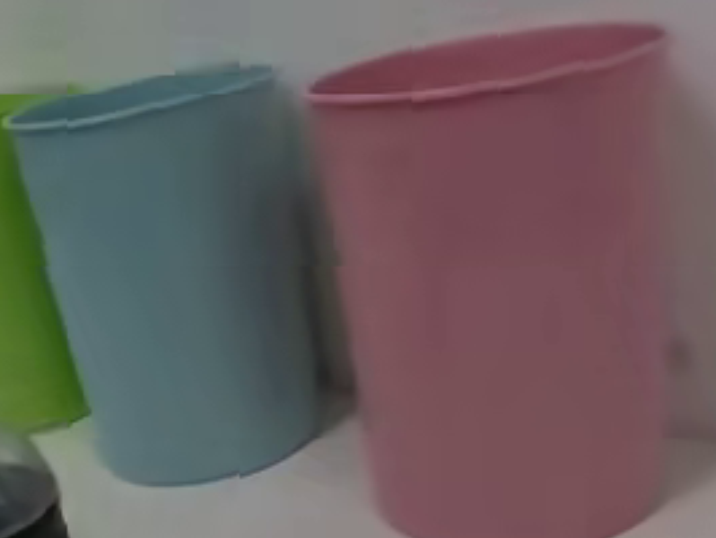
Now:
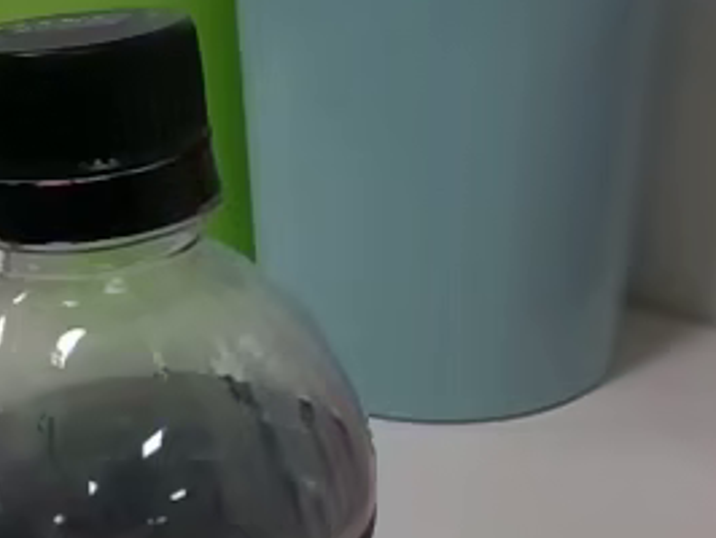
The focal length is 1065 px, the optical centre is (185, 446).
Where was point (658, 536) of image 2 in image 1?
[315, 528]
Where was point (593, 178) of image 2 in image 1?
[262, 325]
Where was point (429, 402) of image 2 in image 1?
[193, 472]
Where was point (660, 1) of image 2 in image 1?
[281, 220]
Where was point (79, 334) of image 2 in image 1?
out of view
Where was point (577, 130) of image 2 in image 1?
[243, 300]
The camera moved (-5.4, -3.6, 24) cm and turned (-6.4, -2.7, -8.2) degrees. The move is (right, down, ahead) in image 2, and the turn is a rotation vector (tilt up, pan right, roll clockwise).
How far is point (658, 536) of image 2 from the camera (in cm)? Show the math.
Same point in image 1: (315, 528)
Lens distortion: small
Without the rotation = (315, 528) rotated by (6.4, 2.7, 8.2) degrees = (361, 431)
Disparity in x = 361 − 658 = -297 px
Pixels from centre = 361 − 185 = 176 px
Depth = (focal length × move right − pixels from centre × move ahead) / disparity = (1065 × (-5.4) − 176 × 24) / (-297) = (-5751 − 4224) / (-297) = -9975 / (-297) = 33.6 cm
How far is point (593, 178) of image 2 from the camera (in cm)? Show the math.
Same point in image 1: (262, 325)
Lens distortion: small
Without the rotation = (262, 325) rotated by (6.4, 2.7, 8.2) degrees = (340, 218)
Disparity in x = 340 − 593 = -253 px
Pixels from centre = 340 − 185 = 155 px
Depth = (focal length × move right − pixels from centre × move ahead) / disparity = (1065 × (-5.4) − 155 × 24) / (-253) = (-5751 − 3720) / (-253) = -9471 / (-253) = 37.4 cm
